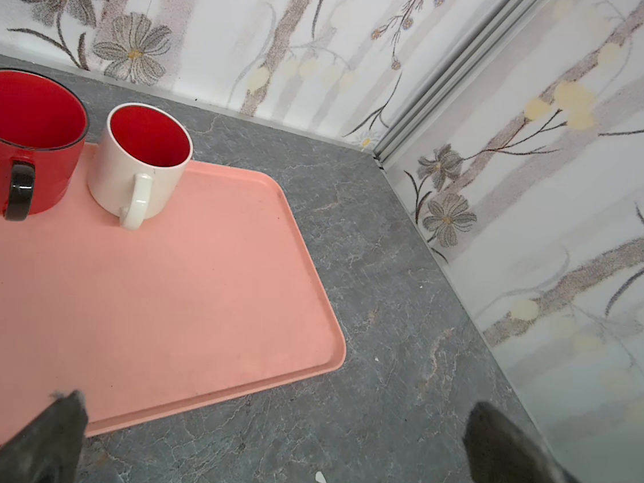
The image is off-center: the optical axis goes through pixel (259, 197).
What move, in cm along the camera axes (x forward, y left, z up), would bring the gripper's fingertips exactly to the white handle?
(24.8, 12.5, 3.7)
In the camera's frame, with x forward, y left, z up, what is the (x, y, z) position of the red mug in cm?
(34.9, 22.9, 5.9)
